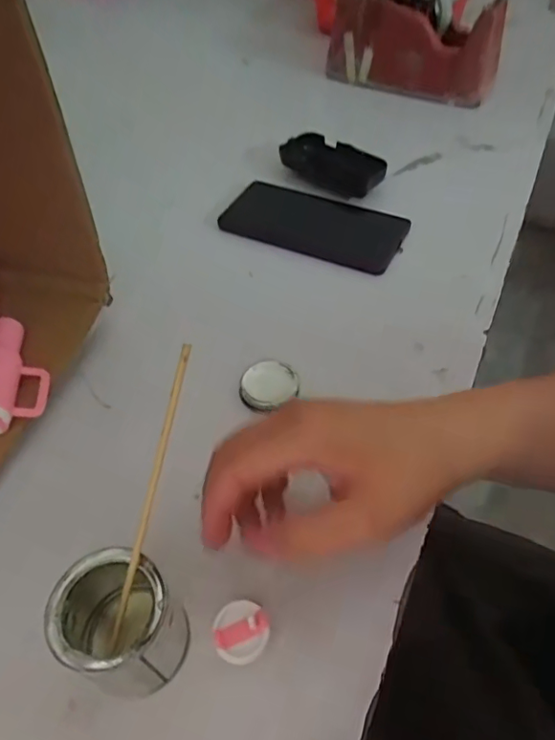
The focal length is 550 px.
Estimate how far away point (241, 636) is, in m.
0.27
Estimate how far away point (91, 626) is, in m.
0.24
